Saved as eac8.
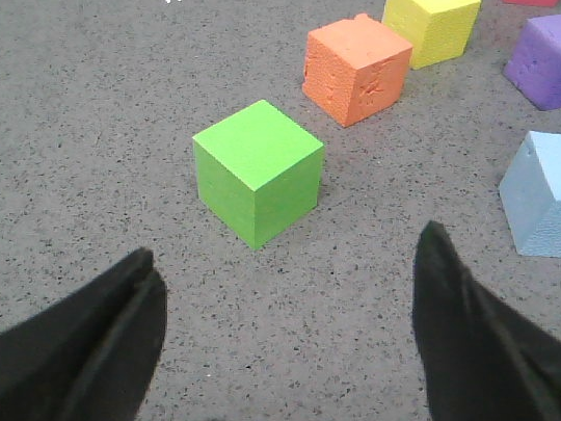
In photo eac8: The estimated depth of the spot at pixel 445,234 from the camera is 0.11 meters.
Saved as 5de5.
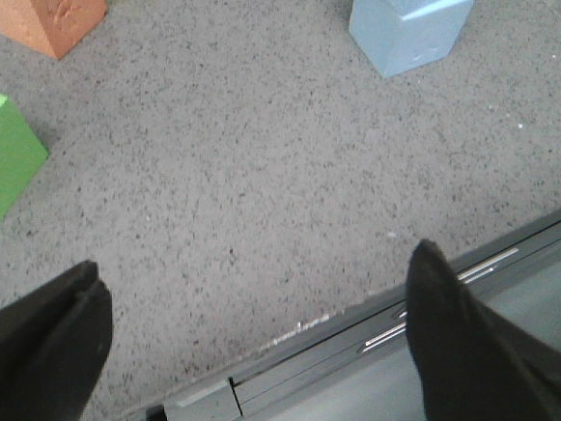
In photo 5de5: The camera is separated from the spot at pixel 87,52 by 0.37 meters.
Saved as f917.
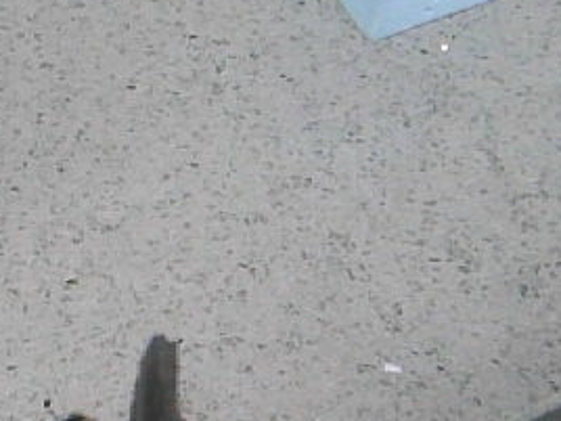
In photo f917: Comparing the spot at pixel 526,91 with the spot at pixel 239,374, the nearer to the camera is the spot at pixel 239,374.
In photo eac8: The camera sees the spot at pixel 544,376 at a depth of 0.07 meters.
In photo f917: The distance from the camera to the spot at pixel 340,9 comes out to 0.40 meters.
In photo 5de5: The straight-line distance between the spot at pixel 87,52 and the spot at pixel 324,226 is 0.23 meters.
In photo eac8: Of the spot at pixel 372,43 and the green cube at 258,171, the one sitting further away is the spot at pixel 372,43.
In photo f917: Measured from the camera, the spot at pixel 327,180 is 0.35 meters away.
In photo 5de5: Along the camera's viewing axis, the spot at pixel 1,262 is 0.29 meters out.
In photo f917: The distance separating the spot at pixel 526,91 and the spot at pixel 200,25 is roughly 0.12 meters.
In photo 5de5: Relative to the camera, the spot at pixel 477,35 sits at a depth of 0.39 meters.
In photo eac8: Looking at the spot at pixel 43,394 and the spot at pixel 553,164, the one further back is the spot at pixel 553,164.
